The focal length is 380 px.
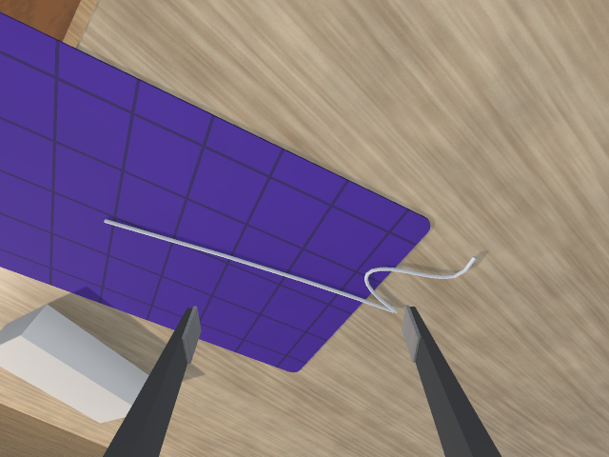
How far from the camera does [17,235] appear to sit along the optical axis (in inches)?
15.07

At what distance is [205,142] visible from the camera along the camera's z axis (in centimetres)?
29.1

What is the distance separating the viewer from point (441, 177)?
0.947 feet

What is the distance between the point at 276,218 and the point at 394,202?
0.10m

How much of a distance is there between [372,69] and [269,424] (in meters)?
0.54

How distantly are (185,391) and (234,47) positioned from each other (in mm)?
489

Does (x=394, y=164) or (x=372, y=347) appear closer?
(x=394, y=164)

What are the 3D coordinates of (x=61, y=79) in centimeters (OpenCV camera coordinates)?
(-17.6, -10.8, 27.3)

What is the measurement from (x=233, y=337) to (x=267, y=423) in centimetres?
22.1

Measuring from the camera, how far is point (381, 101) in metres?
0.26

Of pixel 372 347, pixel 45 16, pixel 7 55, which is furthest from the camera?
pixel 45 16

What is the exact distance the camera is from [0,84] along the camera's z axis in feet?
0.92

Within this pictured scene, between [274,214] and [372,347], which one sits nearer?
[274,214]

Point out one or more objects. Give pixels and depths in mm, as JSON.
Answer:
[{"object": "box", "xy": [69, 365], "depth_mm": 451}]

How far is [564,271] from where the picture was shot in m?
0.33

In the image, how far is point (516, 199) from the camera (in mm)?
293

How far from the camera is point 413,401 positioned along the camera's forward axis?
1.625 feet

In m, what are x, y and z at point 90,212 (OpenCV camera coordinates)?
(-0.199, -0.015, 0.351)
